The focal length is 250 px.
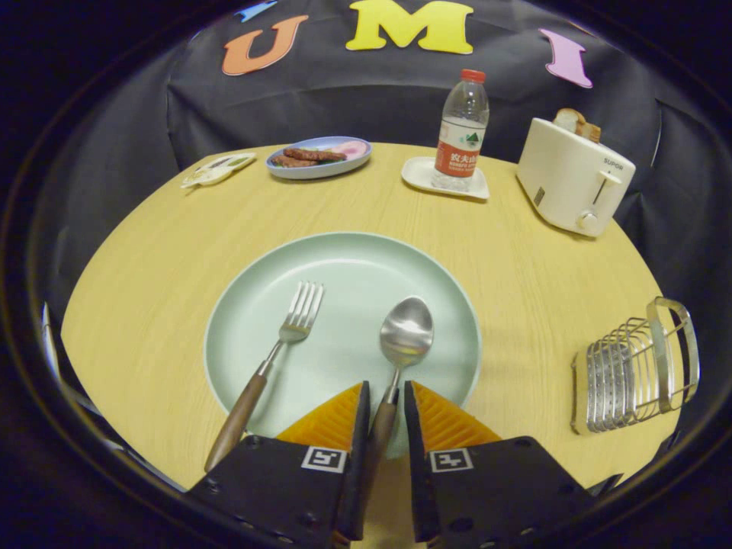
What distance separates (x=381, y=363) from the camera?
0.162 meters

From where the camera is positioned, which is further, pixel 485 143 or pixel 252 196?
pixel 485 143

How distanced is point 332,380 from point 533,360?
0.523 ft

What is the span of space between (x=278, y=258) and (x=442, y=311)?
150 mm

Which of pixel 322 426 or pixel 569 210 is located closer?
pixel 322 426

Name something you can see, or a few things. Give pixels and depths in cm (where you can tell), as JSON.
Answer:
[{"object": "wire cutlery holder", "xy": [634, 370]}, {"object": "spoon", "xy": [398, 358], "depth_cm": 15.7}, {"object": "wooden table", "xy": [150, 252]}, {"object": "pale green plate", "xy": [356, 259], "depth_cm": 22.5}, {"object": "fork", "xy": [267, 366], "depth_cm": 14.5}]

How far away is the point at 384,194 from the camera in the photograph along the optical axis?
0.337m

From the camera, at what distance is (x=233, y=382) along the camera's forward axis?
0.145m

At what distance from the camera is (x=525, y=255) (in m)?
0.242

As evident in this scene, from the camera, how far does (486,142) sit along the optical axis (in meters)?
0.537

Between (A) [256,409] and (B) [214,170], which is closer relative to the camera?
(A) [256,409]

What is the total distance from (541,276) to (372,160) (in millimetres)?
394

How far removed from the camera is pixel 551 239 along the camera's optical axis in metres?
0.264

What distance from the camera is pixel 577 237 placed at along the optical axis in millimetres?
270

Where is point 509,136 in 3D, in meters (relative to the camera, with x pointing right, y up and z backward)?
(0.389, 0.458, -0.495)

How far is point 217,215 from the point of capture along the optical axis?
0.324m

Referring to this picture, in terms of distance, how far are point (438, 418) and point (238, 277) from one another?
0.188m

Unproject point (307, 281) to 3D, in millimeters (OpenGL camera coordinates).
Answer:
(-51, -7, -212)
